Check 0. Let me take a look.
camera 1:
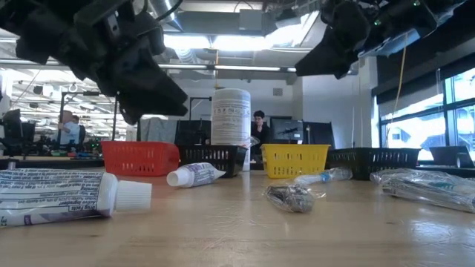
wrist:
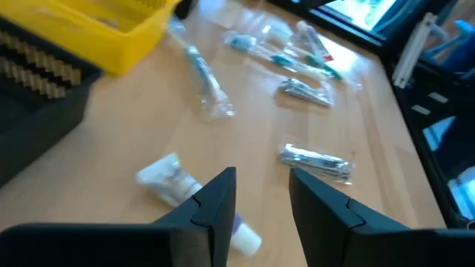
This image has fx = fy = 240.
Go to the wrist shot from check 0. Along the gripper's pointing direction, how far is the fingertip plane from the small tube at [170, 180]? 5.3 centimetres
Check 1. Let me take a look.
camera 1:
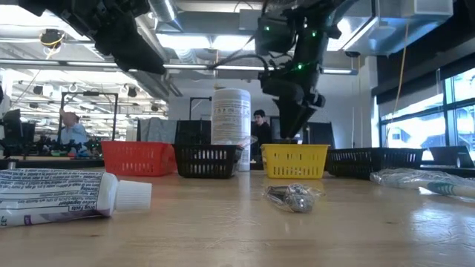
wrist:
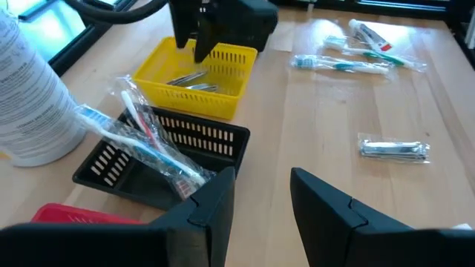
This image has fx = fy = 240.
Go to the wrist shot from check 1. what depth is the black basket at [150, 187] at 28.4 centimetres
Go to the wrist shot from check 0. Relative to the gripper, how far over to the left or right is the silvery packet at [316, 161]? Right: 6.9 centimetres
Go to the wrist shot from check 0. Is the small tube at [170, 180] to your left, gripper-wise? Yes
